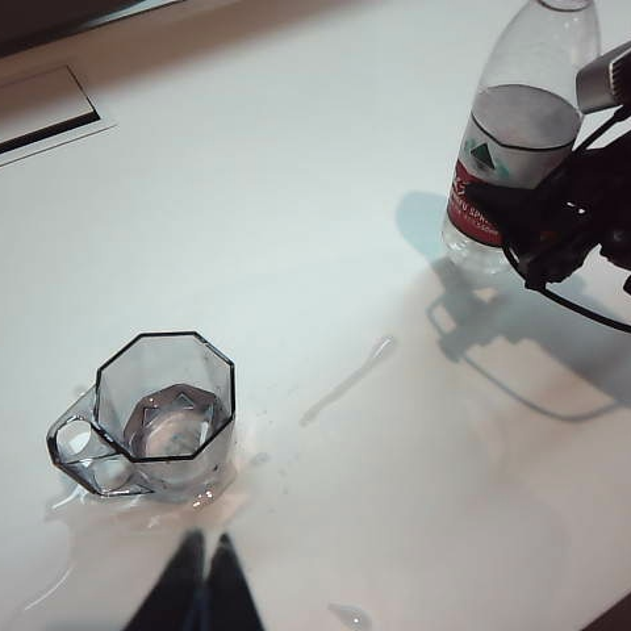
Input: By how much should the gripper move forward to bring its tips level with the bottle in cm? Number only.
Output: 30.5
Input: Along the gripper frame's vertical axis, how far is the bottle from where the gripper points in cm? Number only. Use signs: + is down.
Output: -0.7
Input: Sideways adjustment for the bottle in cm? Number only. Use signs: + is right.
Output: +15.9
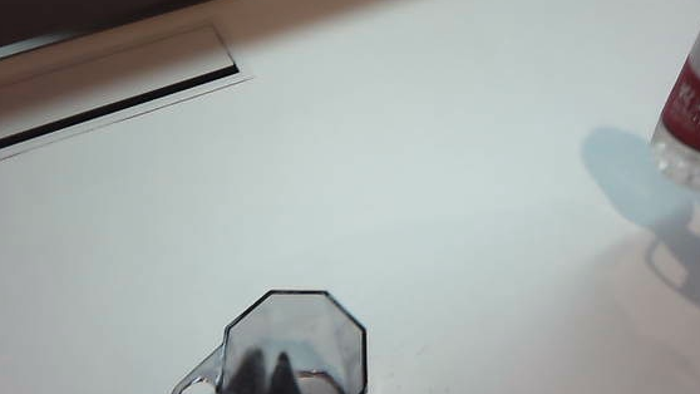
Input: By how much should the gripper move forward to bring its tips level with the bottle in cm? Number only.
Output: 25.6
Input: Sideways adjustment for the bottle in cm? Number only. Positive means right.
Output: +23.4
